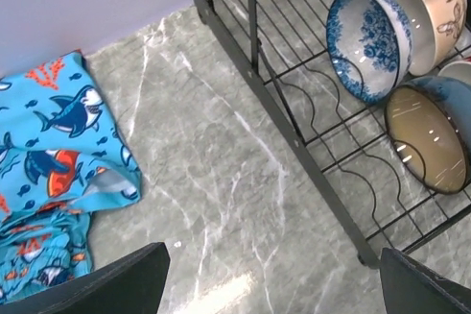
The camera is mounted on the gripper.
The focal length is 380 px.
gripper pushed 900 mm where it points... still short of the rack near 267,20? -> No.
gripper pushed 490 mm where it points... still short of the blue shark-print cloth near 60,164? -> No.
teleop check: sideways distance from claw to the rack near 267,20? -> 2.8 cm left.
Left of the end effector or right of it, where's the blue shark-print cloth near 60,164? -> Left.
